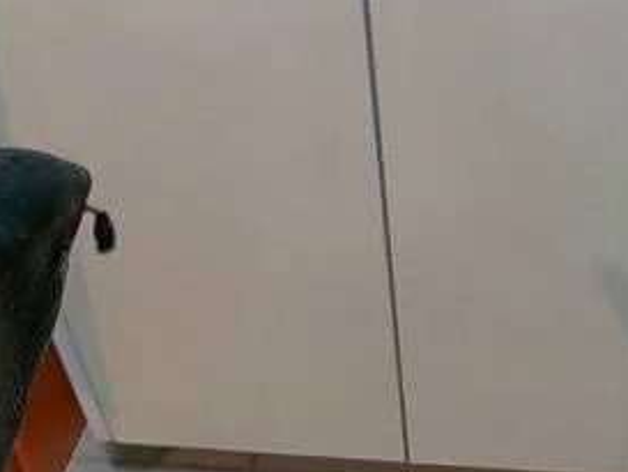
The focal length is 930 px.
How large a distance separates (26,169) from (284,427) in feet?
2.662

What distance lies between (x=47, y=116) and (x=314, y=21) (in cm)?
21.0

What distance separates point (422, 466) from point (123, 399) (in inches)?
11.66

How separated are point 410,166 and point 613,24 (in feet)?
0.544

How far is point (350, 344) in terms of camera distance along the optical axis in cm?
77.5

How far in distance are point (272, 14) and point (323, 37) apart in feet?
0.112

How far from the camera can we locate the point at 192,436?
3.005ft

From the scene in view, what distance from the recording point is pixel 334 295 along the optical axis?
2.405ft

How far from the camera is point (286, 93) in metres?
0.596

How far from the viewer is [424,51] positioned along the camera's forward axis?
21.93 inches

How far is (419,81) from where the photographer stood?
57.3cm

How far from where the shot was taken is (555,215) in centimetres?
63.3

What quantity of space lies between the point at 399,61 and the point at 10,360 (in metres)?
0.502

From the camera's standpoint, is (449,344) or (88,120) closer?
(88,120)

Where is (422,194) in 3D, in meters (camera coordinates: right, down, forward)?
(0.074, -0.030, 0.640)

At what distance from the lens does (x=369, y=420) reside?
0.854m

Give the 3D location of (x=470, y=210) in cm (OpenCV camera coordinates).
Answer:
(10.7, -1.9, 64.3)

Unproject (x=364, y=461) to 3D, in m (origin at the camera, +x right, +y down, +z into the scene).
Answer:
(0.049, 0.218, 0.953)

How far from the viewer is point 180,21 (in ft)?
1.865
